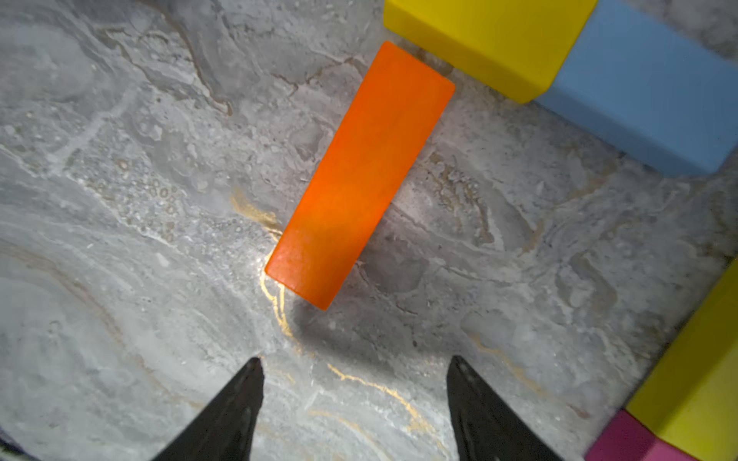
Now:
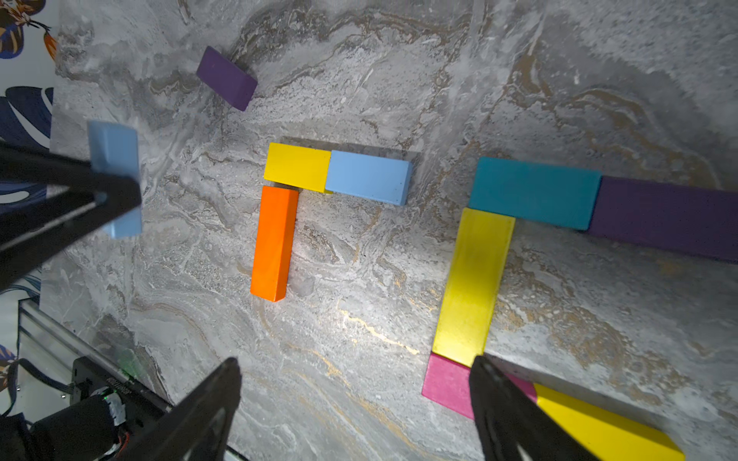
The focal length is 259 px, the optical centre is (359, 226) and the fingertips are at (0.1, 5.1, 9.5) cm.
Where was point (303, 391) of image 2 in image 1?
[348, 449]
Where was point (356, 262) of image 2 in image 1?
[527, 253]
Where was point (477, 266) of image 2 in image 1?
out of view
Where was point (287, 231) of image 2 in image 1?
[414, 154]
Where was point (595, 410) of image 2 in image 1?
out of view
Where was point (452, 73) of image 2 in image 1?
out of view
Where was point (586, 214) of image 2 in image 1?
out of view
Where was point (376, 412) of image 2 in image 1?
out of view
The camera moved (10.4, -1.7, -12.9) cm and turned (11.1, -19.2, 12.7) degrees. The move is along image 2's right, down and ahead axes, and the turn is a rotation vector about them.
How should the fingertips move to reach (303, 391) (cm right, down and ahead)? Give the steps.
Same point in image 1: (348, 449)
Lens distortion: small
With the camera's turn undone = (348, 449) rotated by (-11.1, 19.2, -12.7) degrees = (520, 568)
Parallax in x = 520 - 303 = 217 px
Pixels from centre = 520 - 359 = 161 px
Depth = (focal length × move right - pixels from centre × move ahead) / parallax = (259 × 10.4 - 161 × (-12.9)) / 217 = (2693.6 - (-2076.9)) / 217 = 4770.5 / 217 = 22.0 cm
Right of the camera ≈ -4.7 cm
Down from the camera ≈ 13.1 cm
From the fingertips = (right, down, depth) - fingertips = (-4.7, 13.1, 22.0) - (0.1, 5.1, 9.5) = (-4.8, 8.0, 12.5) cm
Would the fingertips close on that exact spot? no
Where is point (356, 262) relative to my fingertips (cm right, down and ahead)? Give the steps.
Same point in image 1: (527, 253)
Lens distortion: small
With the camera's turn undone = (527, 253) rotated by (-11.1, 19.2, -12.7) degrees = (711, 259)
Parallax in x = 711 - 356 = 355 px
Pixels from centre = 711 - 359 = 352 px
Depth = (focal length × move right - pixels from centre × move ahead) / parallax = (259 × 10.4 - 352 × (-12.9)) / 355 = (2693.6 - (-4540.8)) / 355 = 7234.4 / 355 = 20.4 cm
Right of the camera = (x - centre x) × depth / focal length = (356 - 359) × 20.4 / 259 = -0.2 cm
Down from the camera = (y - centre y) × depth / focal length = (262 - 226) × 20.4 / 259 = 2.8 cm
From the fingertips = (right, down, depth) - fingertips = (-0.2, 2.8, 20.4) - (0.1, 5.1, 9.5) = (-0.3, -2.3, 10.9) cm
Would the fingertips close on that exact spot? no
